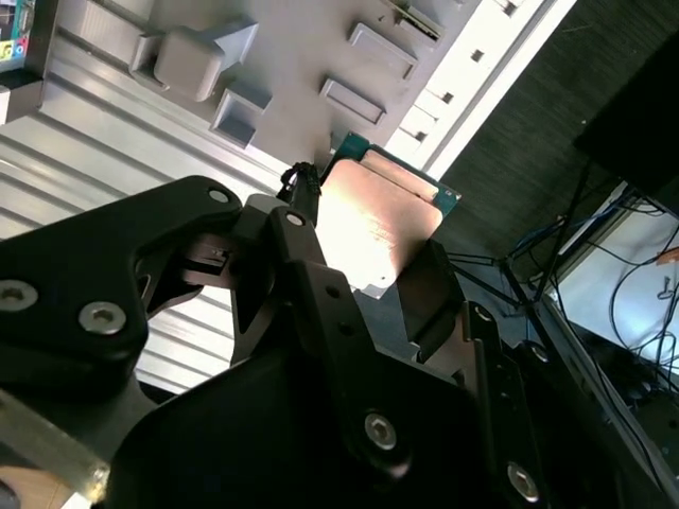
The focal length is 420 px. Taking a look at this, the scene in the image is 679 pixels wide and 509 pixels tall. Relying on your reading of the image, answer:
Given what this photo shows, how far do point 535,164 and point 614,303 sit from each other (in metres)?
0.558

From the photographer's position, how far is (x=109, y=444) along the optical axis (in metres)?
0.060

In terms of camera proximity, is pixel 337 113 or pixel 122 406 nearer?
pixel 122 406

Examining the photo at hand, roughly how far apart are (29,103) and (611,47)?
50.92 inches

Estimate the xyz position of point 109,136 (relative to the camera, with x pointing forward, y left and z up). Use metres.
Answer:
(0.383, 0.210, 0.106)

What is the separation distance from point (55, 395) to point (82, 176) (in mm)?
411

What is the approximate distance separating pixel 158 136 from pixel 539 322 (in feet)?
3.350

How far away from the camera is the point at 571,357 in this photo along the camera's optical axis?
42.14 inches

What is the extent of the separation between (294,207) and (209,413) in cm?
7.6

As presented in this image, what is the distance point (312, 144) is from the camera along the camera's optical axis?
0.380 m

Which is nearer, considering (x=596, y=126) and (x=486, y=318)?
(x=486, y=318)

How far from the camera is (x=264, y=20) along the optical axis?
1.074ft

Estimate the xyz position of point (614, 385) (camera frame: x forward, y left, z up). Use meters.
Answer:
(1.699, -1.131, -0.549)

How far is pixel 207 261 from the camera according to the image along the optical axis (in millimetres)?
107

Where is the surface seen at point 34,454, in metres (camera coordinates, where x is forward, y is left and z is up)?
(0.062, 0.045, -0.030)

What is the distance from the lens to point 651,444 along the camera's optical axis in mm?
927

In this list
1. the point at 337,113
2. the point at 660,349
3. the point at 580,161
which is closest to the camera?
the point at 337,113

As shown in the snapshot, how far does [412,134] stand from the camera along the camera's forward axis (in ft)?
1.257

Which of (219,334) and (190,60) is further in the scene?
(219,334)

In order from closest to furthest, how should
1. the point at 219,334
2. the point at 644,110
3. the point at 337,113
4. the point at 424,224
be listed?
1. the point at 424,224
2. the point at 337,113
3. the point at 219,334
4. the point at 644,110

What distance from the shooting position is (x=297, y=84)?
0.352 meters

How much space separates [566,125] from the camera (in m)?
1.203

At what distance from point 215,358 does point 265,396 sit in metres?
0.500
